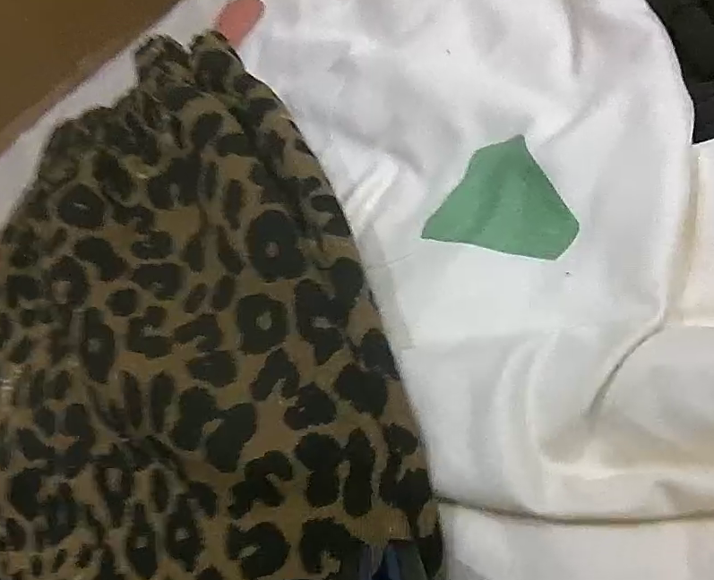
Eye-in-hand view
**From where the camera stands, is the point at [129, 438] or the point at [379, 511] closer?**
point at [379, 511]

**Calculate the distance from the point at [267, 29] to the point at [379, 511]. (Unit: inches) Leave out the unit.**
11.0

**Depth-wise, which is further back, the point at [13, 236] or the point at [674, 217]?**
point at [13, 236]

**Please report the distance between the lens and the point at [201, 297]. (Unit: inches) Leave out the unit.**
9.8

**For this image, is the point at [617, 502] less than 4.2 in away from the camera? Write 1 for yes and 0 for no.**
0

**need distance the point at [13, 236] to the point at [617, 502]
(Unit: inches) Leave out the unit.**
12.6

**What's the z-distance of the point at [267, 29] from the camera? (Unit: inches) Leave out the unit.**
13.9

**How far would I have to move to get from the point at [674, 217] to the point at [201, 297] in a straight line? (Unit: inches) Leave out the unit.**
6.6

